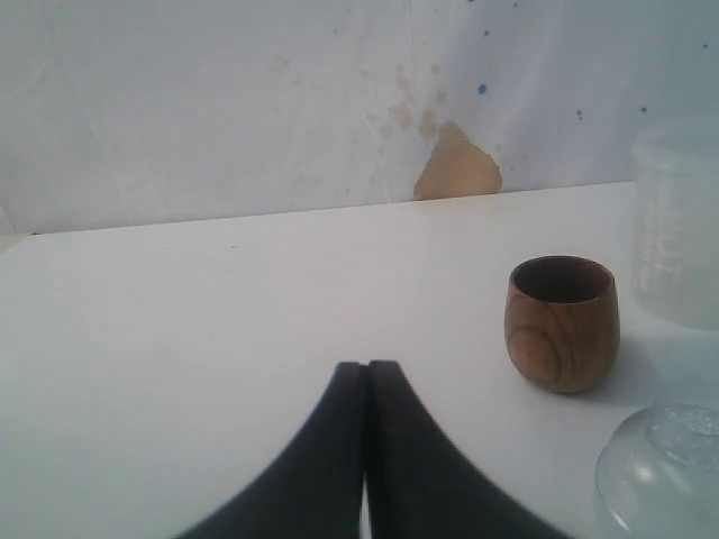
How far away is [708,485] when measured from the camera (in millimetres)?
294

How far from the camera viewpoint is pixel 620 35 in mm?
621

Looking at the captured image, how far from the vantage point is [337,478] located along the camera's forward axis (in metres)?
0.073

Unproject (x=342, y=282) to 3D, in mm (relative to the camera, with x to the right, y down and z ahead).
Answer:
(-16, 37, 552)

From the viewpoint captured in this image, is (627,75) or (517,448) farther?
(627,75)

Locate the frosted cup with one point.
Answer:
[679,225]

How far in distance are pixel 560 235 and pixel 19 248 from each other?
688mm

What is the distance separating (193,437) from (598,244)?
0.416 meters

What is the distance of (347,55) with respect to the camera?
654mm

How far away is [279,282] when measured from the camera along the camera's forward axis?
0.568 m

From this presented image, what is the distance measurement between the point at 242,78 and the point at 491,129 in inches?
12.23

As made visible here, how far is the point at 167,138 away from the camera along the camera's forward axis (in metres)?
0.718

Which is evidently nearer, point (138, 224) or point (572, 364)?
point (572, 364)

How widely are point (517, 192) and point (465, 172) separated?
0.072m

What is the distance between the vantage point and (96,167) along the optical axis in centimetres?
74.4

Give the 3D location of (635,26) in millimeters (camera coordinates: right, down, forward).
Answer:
(306, -241, 616)

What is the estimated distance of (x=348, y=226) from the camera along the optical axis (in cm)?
67.8

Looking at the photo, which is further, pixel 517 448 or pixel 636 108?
pixel 636 108

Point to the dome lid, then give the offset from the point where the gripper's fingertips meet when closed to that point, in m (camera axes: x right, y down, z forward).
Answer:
(664, 471), offset (0.166, 0.092, 0.186)
